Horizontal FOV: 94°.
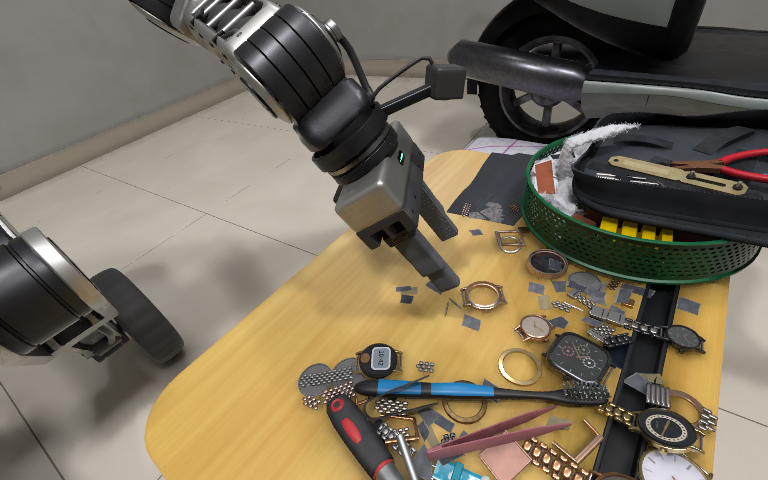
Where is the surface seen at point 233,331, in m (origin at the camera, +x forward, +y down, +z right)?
(0.405, 0.104, -0.170)

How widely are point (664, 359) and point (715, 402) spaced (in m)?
0.042

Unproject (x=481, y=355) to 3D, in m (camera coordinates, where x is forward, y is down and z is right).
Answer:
(0.339, 0.109, 0.092)

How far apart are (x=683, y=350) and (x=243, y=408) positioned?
0.395 m

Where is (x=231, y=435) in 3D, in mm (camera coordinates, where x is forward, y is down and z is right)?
(315, 172, -134)

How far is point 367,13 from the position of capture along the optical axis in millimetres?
1910

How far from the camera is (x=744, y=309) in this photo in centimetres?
64.1

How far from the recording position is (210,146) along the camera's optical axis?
1619 mm

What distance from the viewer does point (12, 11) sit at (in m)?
1.379

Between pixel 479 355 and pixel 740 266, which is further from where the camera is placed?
pixel 740 266

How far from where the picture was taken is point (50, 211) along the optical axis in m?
1.342

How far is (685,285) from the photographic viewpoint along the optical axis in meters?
0.367

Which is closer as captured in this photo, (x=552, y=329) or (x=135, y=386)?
(x=552, y=329)

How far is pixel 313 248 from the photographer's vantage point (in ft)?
3.113

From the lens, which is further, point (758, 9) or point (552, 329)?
point (758, 9)

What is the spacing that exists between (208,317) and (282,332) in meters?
0.512

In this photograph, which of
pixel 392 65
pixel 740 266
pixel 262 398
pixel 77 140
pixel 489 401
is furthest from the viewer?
pixel 392 65

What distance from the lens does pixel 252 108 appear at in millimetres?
1965

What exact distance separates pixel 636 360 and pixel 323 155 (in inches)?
12.97

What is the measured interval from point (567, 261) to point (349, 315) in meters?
0.252

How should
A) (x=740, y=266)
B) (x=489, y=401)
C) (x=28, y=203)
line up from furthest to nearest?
(x=28, y=203) > (x=740, y=266) > (x=489, y=401)

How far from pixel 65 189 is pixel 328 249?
160.0 cm

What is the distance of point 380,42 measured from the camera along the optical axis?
1.969 metres
